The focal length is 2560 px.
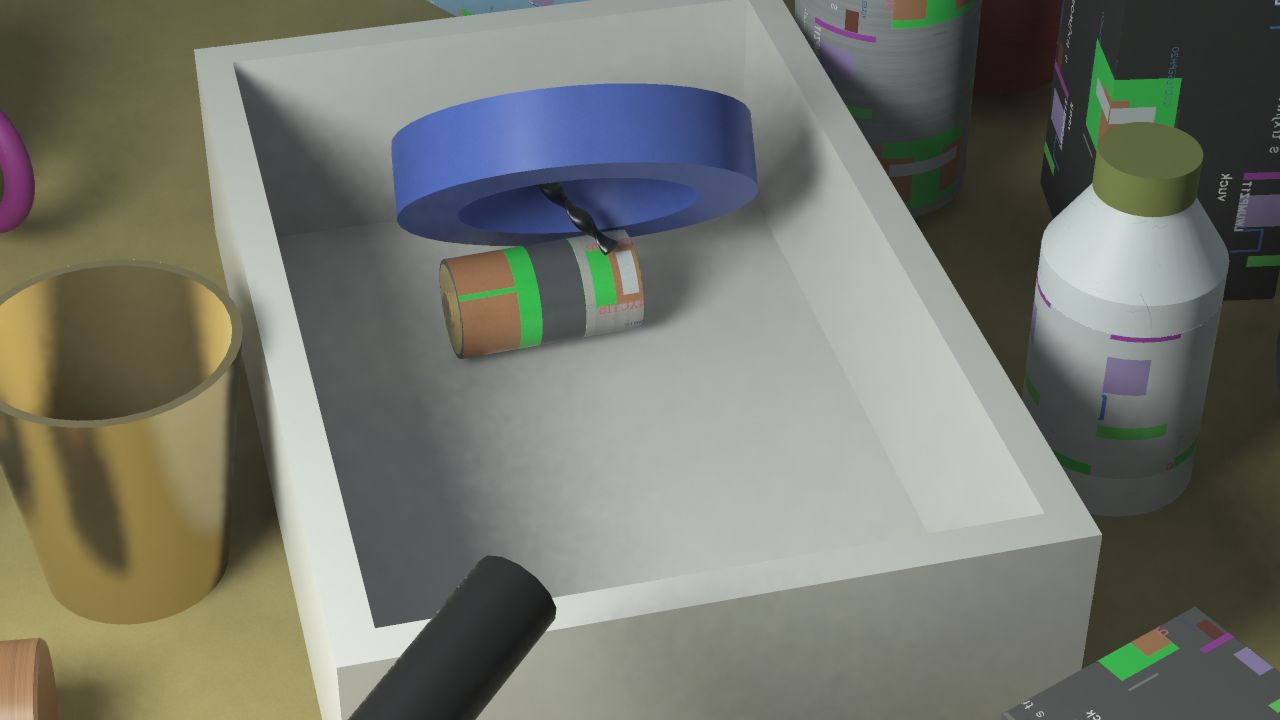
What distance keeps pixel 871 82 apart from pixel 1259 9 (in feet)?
0.435

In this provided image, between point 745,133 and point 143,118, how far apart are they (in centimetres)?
27.6

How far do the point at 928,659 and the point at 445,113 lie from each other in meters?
0.223

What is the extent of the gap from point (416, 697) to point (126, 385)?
23.9cm

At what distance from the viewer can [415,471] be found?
79.4cm

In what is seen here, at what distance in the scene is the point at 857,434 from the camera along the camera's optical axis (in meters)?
0.809

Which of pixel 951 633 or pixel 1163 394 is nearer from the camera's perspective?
pixel 951 633

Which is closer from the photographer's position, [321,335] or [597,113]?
[597,113]

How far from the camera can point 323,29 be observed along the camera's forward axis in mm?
1011

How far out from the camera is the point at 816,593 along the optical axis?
0.651 metres

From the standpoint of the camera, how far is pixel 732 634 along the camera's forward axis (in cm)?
65.2

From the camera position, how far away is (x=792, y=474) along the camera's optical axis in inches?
31.24

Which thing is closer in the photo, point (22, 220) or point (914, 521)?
point (914, 521)

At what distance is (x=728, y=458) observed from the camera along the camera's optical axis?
0.800 meters

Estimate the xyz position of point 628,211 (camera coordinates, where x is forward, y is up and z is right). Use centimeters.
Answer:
(84.2, 4.9, -0.4)

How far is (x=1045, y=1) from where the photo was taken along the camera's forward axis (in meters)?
0.929

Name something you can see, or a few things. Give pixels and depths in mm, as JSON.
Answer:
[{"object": "battery", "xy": [540, 294], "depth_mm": 823}, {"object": "bottle", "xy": [1127, 322], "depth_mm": 739}]

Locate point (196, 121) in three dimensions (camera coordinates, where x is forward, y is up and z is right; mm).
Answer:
(957, 89, -166)
